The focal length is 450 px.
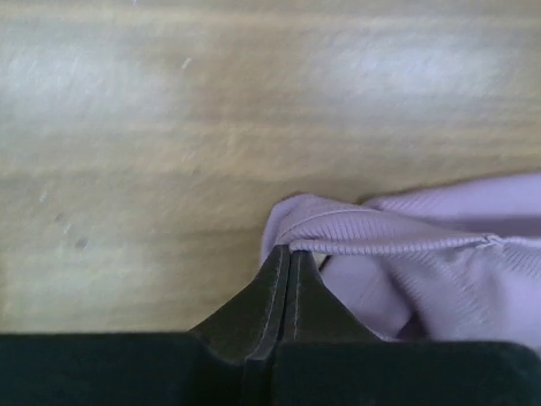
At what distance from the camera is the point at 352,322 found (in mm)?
85

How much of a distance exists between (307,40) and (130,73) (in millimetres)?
59

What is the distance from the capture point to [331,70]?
155mm

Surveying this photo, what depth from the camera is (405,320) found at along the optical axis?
17.5 centimetres

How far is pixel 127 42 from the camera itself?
0.148m

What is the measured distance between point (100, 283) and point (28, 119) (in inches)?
2.36

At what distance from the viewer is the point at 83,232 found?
162 millimetres

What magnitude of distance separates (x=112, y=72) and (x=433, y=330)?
5.81 inches

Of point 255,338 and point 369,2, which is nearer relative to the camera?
point 255,338

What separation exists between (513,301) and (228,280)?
11.1 centimetres

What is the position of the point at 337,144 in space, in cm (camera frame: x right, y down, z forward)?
(2.4, -2.1, 16.2)

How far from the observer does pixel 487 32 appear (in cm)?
15.7

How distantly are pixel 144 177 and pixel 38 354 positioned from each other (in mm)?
128

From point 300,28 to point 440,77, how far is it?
5.4 centimetres

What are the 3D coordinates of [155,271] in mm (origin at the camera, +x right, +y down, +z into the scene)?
(-41, 25, 167)

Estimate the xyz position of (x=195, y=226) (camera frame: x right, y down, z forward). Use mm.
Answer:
(-26, 8, 165)

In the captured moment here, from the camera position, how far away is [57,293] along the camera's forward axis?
0.545ft

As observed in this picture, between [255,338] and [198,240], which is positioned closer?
[255,338]

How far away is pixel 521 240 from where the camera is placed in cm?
16.8

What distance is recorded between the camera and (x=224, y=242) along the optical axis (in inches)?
6.57

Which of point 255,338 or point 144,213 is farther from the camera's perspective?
point 144,213
